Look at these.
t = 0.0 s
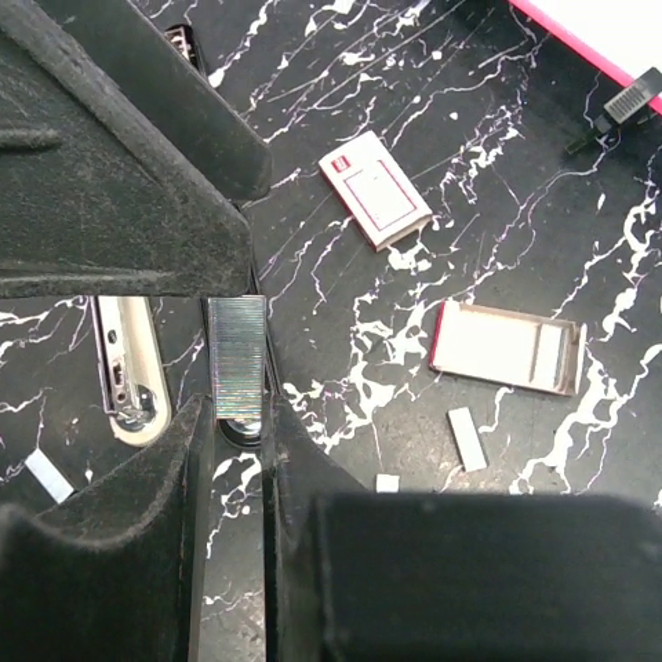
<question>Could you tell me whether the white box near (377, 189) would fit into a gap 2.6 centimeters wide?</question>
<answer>no</answer>
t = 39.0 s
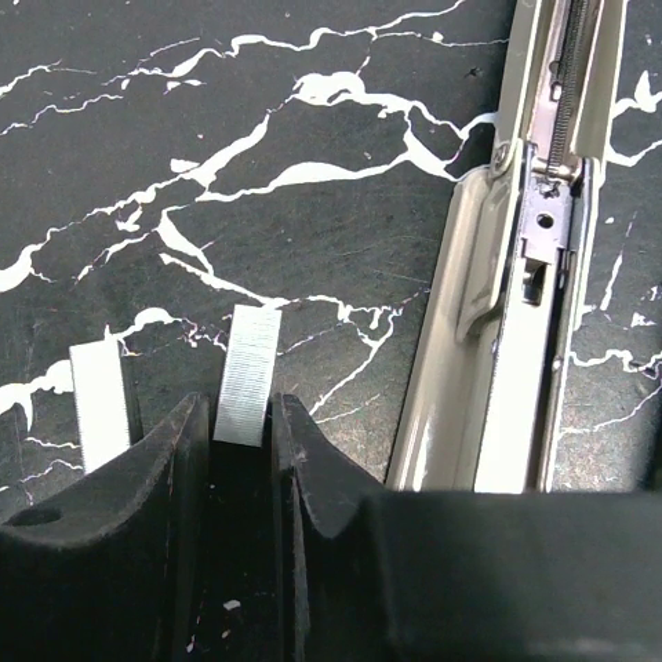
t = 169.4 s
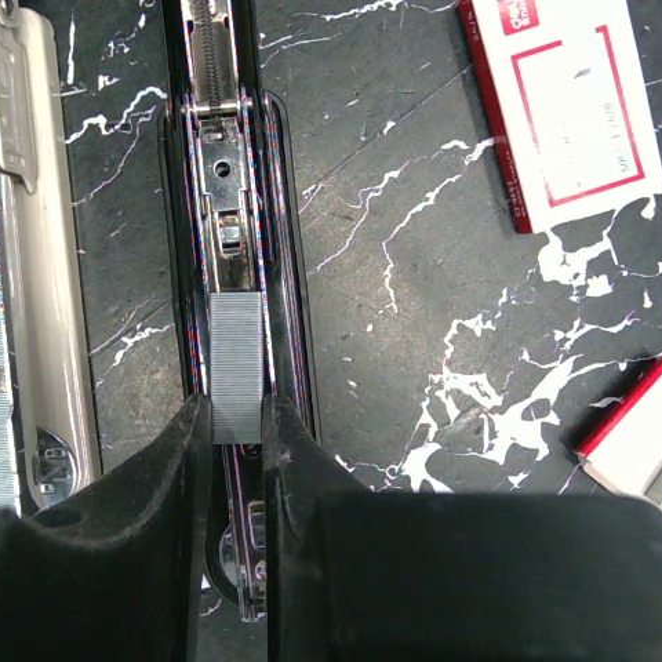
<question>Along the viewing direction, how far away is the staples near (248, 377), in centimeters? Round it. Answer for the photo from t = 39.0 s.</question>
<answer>~15 centimeters</answer>
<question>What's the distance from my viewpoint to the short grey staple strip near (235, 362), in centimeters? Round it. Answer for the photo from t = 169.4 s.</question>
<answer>~15 centimeters</answer>
